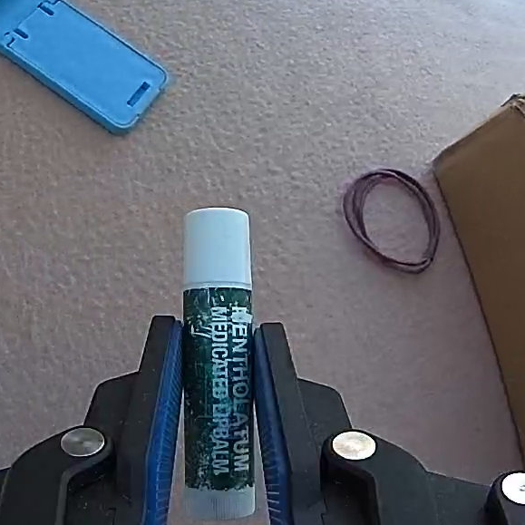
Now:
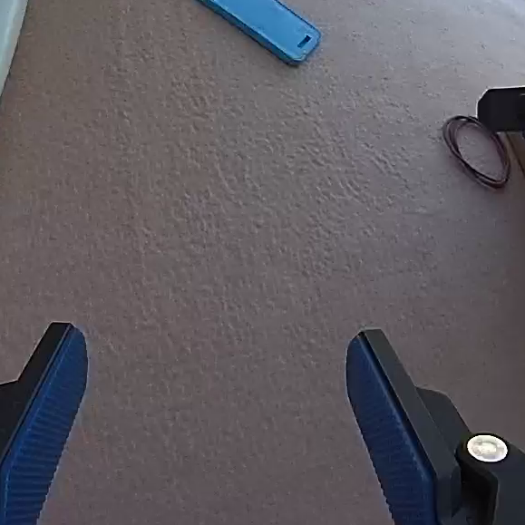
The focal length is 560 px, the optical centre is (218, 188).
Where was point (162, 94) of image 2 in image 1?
out of view
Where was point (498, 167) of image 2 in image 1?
[422, 238]
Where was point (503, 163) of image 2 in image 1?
[430, 230]
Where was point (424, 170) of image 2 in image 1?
[310, 269]
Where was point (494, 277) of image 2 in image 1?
[400, 409]
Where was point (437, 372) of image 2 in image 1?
out of view
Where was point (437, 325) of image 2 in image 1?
hidden
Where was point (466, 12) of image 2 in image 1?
[395, 3]
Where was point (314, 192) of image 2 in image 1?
[134, 340]
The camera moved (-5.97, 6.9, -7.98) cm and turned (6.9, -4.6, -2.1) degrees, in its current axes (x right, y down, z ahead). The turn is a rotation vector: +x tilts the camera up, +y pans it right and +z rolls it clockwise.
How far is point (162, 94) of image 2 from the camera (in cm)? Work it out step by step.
In image 1: out of view, so can't triangulate
Depth by eye ≈ 25.3 cm
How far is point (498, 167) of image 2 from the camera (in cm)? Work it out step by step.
In image 1: (422, 238)
Lens distortion: too large to triangulate
Depth by eye ≈ 31.2 cm
